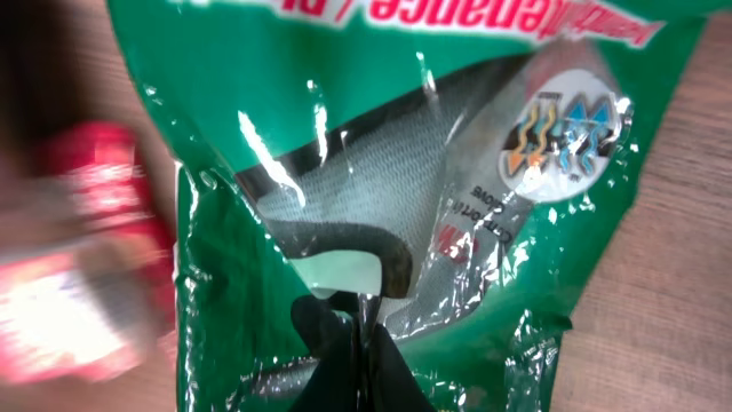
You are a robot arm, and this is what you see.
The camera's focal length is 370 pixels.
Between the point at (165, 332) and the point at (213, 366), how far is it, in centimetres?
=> 2.7 centimetres
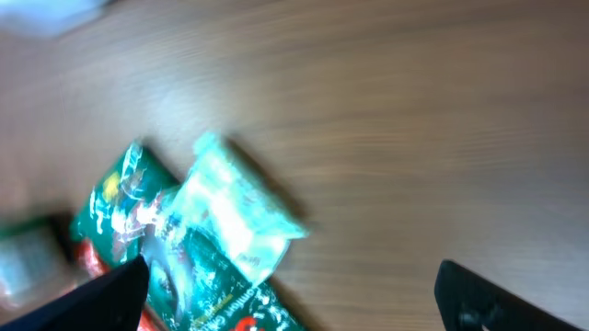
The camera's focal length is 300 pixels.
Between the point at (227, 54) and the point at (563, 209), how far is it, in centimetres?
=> 28.3 centimetres
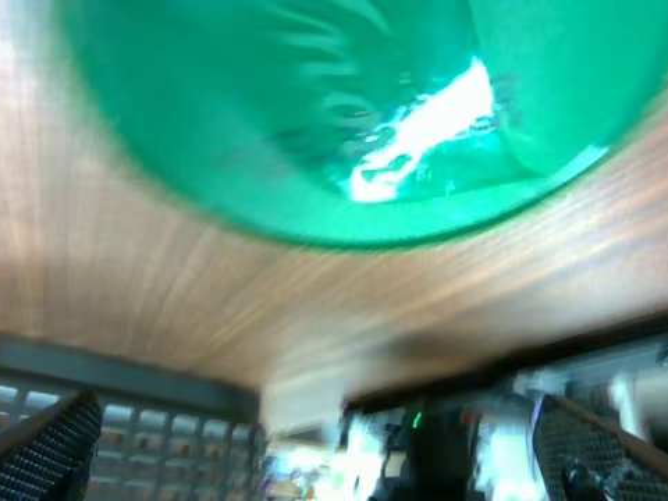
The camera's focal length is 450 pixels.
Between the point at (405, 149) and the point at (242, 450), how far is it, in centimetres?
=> 44.5 centimetres
